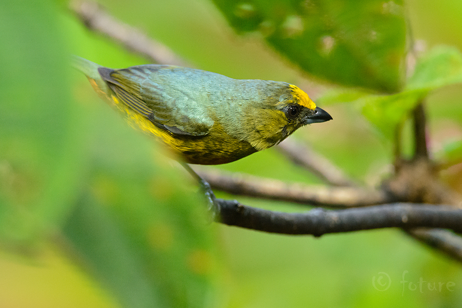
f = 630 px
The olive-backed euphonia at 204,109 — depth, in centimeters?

Around 22.3 cm.

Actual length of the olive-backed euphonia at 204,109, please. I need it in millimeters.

Around 92 mm long.

